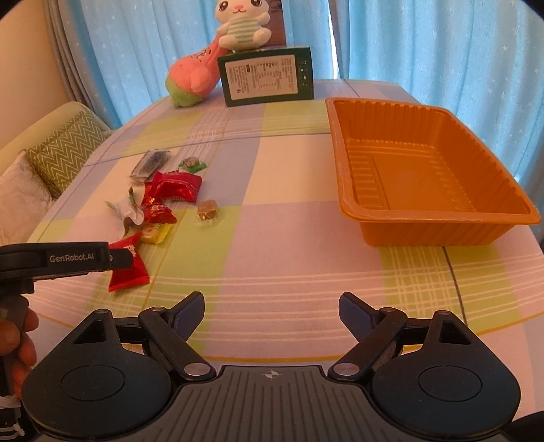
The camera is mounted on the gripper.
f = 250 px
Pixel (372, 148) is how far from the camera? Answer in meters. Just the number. 0.35
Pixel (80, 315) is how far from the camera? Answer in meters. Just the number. 0.21
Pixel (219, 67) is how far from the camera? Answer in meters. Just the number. 0.46
